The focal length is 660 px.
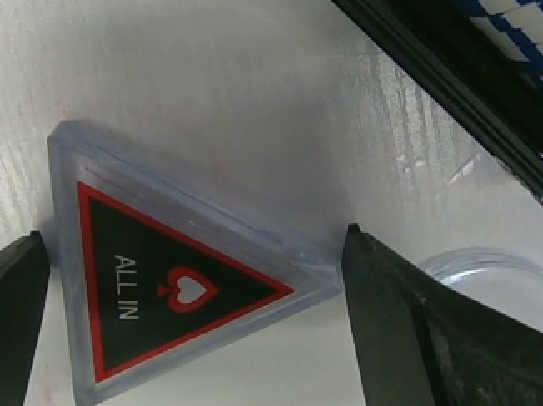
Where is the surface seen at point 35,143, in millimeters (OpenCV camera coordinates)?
(-51, -13, 138)

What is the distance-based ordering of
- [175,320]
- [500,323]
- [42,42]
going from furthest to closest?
[175,320]
[42,42]
[500,323]

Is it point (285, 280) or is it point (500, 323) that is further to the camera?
point (285, 280)

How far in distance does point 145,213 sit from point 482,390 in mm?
88

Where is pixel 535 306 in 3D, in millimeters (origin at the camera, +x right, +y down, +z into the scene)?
(64, 25, 165)

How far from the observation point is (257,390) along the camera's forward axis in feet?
0.56

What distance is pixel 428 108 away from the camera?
14.1cm

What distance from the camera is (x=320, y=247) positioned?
15.4 centimetres

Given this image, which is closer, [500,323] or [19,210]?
[500,323]

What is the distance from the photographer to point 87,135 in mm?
138

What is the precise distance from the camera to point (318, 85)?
137 mm

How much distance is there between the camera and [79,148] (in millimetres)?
139

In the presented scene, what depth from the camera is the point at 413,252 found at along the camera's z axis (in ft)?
0.51

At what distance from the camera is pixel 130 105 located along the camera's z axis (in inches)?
5.35

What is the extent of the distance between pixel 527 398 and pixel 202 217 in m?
0.09

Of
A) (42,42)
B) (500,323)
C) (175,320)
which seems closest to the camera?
(500,323)

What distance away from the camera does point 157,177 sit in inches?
5.66

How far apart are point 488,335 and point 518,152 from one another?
1.30 inches

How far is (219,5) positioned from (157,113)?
0.03m

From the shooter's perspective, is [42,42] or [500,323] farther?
[42,42]

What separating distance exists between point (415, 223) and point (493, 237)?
0.062 ft

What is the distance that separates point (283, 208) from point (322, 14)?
44 mm

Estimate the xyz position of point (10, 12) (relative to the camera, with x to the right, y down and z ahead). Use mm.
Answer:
(-52, -38, 126)
